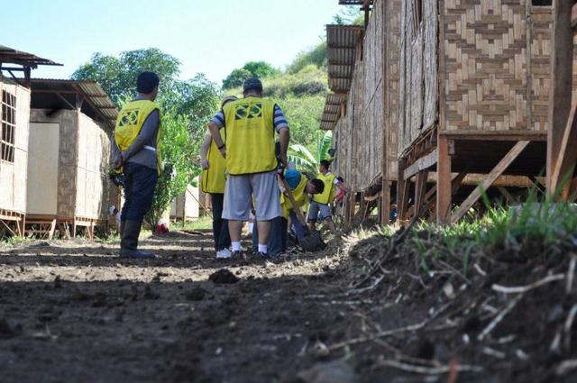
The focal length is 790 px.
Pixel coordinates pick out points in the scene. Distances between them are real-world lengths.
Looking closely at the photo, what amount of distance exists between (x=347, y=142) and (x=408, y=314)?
765 inches

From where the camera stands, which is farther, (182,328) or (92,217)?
(92,217)

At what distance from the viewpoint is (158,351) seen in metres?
2.90

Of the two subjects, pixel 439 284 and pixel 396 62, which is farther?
pixel 396 62

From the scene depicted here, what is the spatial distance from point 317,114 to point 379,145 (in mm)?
54770

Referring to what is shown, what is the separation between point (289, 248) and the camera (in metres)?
9.79

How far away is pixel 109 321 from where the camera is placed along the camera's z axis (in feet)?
11.9

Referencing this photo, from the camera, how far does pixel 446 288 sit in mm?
3137

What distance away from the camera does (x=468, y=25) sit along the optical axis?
805 cm

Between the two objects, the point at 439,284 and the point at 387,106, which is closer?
the point at 439,284

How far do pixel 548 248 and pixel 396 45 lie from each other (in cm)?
1034

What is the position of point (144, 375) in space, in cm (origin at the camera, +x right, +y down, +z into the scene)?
(-45, 58, 249)

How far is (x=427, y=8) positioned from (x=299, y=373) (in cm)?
723

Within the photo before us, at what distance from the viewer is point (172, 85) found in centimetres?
4919

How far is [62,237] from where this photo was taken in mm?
19141

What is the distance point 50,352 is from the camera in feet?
9.36

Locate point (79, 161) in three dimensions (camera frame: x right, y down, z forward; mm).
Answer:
(-5178, -738, 19625)

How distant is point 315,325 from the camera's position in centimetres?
317

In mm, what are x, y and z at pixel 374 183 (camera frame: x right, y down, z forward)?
(1585, -149, 14562)

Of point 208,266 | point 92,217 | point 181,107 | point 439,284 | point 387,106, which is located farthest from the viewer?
point 181,107

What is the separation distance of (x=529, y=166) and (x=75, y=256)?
5912mm

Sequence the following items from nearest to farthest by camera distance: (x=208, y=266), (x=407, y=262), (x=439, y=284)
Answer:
(x=439, y=284) < (x=407, y=262) < (x=208, y=266)

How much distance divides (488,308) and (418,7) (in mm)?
7918
